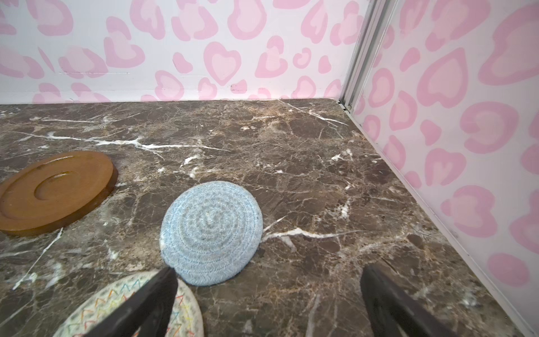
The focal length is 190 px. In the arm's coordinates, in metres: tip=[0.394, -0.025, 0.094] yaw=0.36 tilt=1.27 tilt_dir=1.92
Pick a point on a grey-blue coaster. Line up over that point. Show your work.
Grey-blue coaster: pixel (212, 221)
Where the gripper would land: (261, 316)
Gap right in the image ≈ -0.053 m
Gap up in the image ≈ 0.075 m
Image right, in the arm's axes = (cos(yaw), sin(yaw)) = (cos(0.36), sin(0.36)) = (0.936, 0.352)
Image up, in the arm's axes = (-sin(yaw), cos(yaw)) = (-0.352, 0.936)
Move = gap right × image right + gap up × image up = -0.053 × (0.936, 0.352) + 0.075 × (-0.352, 0.936) = (-0.076, 0.052) m
Target = tip + move = (0.394, -0.025) + (-0.076, 0.052) = (0.318, 0.027) m
Distance to move = √((-0.076)² + 0.052²) = 0.092 m
Lined up before moving (within 0.02 m)? 0.092 ≥ 0.02, so no
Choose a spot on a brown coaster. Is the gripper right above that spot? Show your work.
Brown coaster: pixel (64, 185)
Where the gripper would land: (261, 316)
Gap right in the image ≈ -0.232 m
Gap up in the image ≈ 0.114 m
Image right, in the arm's axes = (cos(yaw), sin(yaw)) = (cos(0.36), sin(0.36)) = (0.936, 0.352)
Image up, in the arm's axes = (-sin(yaw), cos(yaw)) = (-0.352, 0.936)
Move = gap right × image right + gap up × image up = -0.232 × (0.936, 0.352) + 0.114 × (-0.352, 0.936) = (-0.257, 0.025) m
Target = tip + move = (0.394, -0.025) + (-0.257, 0.025) = (0.137, 0.000) m
Distance to move = √((-0.257)² + 0.025²) = 0.258 m
Lined up (within 0.02 m)? 0.258 ≥ 0.02, so no
